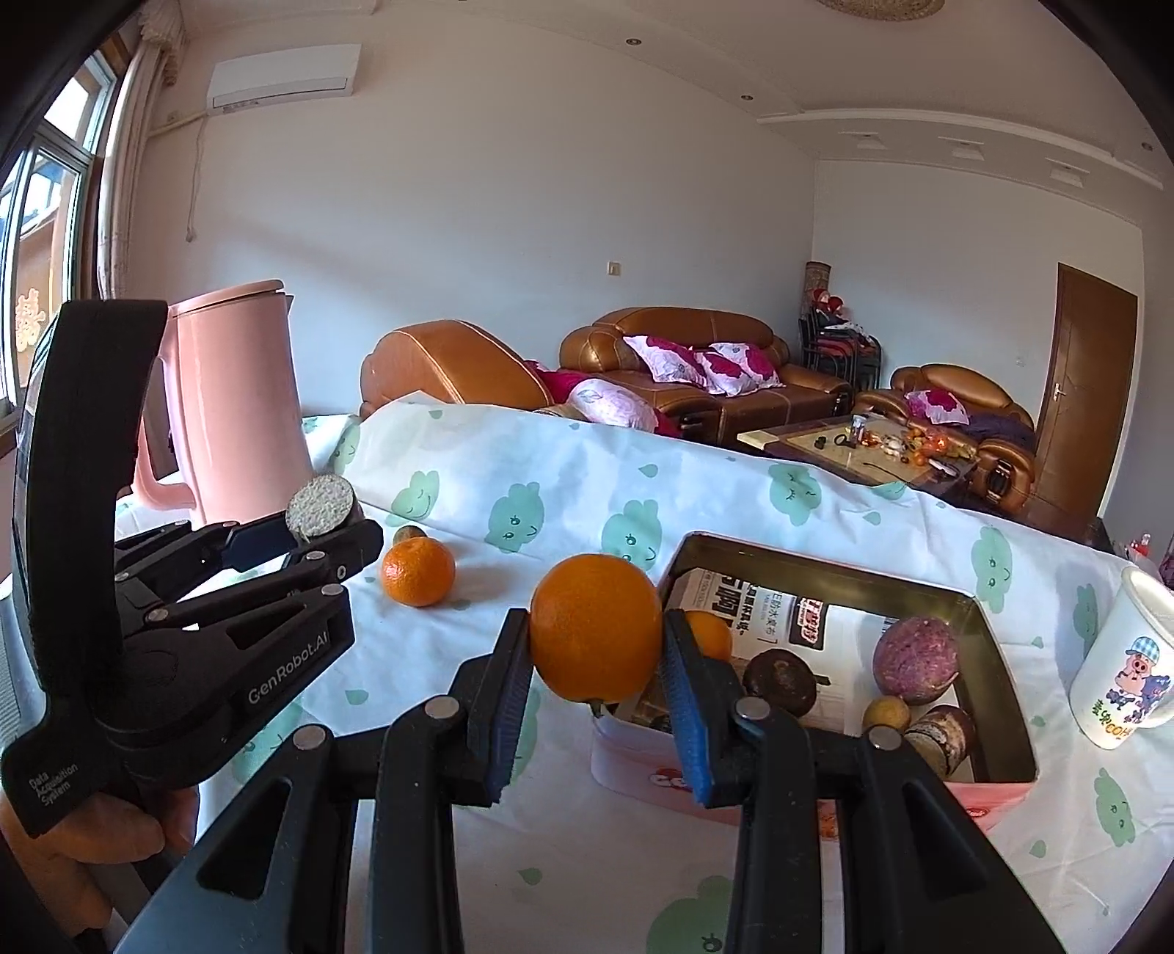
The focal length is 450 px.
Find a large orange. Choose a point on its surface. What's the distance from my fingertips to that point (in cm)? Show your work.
Where the fingertips would meet: at (596, 629), depth ≈ 12.9 cm
Large orange: at (596, 637), depth ≈ 10.1 cm
Ahead = object depth − fingertip depth = 10.1 − 12.9 = -2.8 cm
Right of the fingertips ≈ 0.0 cm
Down from the fingertips ≈ -0.6 cm
Distance = √(ahead² + right² + down²) = √((-2.8)² + 0.0² + (-0.6)²) = 2.9 cm
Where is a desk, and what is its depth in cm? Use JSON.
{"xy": [588, 867], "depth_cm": 12.7}
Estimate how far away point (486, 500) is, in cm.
35.3
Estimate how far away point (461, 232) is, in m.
2.007
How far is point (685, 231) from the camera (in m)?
2.811
